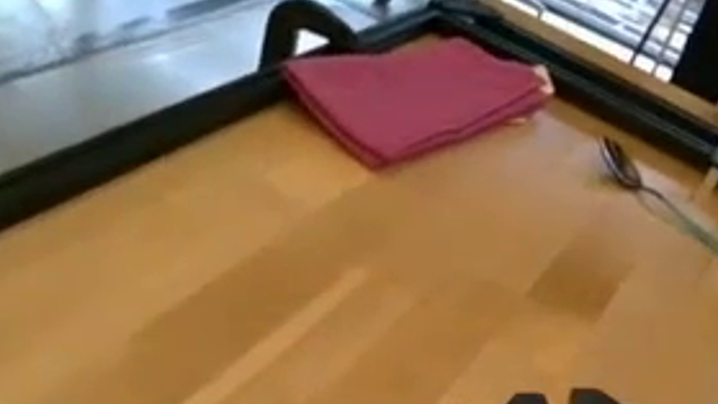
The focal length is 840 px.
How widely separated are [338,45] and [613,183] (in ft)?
0.850

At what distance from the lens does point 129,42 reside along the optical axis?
2500 millimetres

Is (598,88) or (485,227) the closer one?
(485,227)

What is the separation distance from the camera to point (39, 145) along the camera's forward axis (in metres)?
2.012

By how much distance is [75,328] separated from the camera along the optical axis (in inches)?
16.43

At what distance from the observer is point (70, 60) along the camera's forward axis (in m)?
2.340

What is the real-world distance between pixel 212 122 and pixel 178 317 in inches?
7.49

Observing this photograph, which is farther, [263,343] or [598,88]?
[598,88]

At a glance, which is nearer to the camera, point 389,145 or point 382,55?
point 389,145

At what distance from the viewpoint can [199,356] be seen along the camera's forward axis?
42.1 cm

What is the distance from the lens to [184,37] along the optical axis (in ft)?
8.593

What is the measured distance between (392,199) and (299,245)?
0.305ft

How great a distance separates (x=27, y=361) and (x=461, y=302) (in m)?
0.242

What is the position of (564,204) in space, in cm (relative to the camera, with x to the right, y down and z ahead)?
(16.1, 0.2, 63.7)

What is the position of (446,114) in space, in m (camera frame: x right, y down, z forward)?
(0.072, -0.069, 0.678)

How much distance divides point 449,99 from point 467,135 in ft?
0.124

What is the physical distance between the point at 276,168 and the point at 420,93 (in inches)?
6.71

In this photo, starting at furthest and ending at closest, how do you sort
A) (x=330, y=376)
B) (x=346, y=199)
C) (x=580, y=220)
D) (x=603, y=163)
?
(x=603, y=163) > (x=580, y=220) > (x=346, y=199) > (x=330, y=376)

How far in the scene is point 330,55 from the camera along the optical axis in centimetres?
71.8

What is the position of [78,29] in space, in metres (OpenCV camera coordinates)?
(-0.769, -0.473, 2.493)

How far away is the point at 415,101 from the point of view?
68.0 centimetres

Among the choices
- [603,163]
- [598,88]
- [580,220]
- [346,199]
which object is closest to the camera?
[346,199]

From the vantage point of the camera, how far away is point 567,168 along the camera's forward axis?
0.688 m
